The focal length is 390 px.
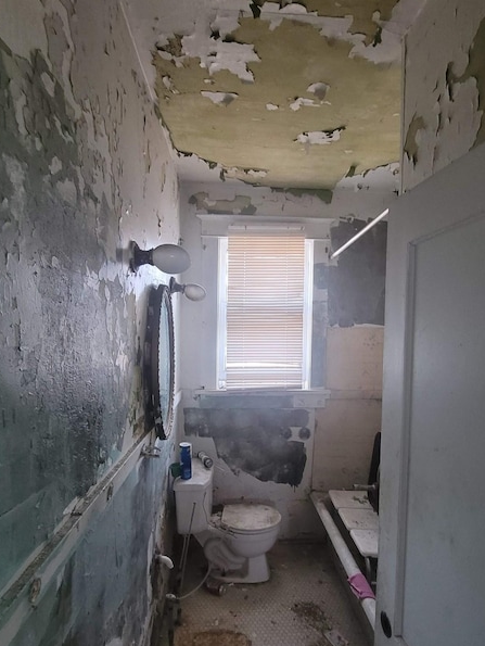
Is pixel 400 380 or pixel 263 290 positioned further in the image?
pixel 263 290

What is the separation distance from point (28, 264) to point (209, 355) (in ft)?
6.33

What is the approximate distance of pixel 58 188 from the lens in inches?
28.2

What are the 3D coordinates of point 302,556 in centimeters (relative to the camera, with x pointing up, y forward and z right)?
(-148, 232, 38)

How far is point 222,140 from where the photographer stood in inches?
75.0

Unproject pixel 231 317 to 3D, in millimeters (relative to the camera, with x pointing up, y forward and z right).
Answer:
(23, 2557, -63)

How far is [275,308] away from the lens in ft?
8.38

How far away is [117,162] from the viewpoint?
1.10 metres

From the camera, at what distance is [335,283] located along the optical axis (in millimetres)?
2532

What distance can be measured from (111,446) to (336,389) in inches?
70.5

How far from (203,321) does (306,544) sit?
1617 millimetres

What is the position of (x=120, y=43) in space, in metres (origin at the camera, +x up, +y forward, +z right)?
(0.74, 1.12, -0.32)

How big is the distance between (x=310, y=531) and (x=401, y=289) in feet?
7.03

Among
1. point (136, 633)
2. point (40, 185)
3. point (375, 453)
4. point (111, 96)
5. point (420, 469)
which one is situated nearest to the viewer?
point (40, 185)

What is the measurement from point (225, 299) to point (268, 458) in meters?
1.08

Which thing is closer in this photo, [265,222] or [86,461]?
[86,461]

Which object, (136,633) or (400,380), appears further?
(136,633)

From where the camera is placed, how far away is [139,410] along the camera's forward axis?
4.27 feet

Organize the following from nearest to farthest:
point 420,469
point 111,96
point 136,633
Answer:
point 420,469
point 111,96
point 136,633

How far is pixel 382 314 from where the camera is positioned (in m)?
2.54

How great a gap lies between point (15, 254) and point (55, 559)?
510 mm

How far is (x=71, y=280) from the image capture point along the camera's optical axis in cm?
77

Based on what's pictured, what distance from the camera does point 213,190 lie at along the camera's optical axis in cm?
250
